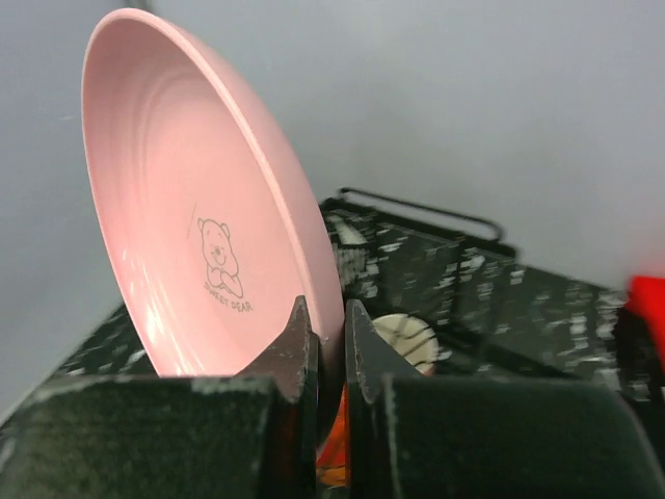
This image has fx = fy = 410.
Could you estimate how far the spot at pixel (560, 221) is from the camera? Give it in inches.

22.1 in.

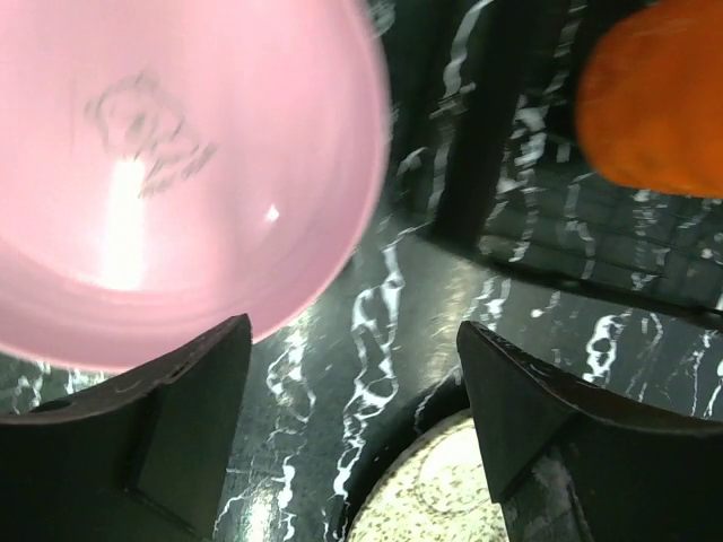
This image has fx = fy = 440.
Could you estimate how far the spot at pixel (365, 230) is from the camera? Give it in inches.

8.9 in.

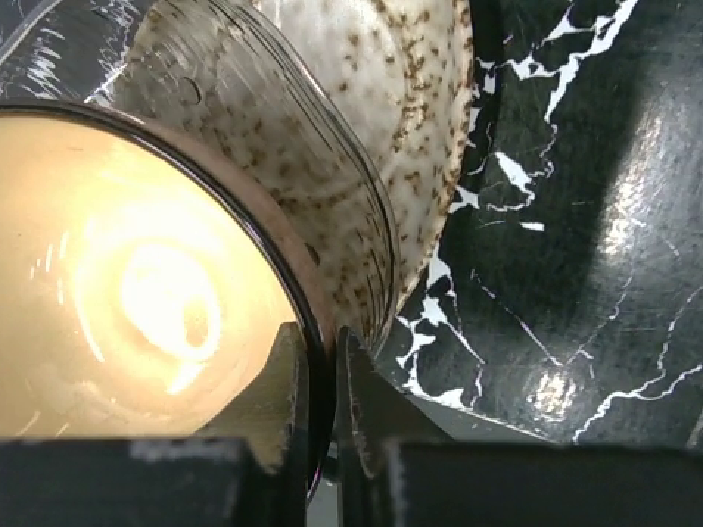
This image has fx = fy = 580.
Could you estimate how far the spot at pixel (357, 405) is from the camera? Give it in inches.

3.7 in.

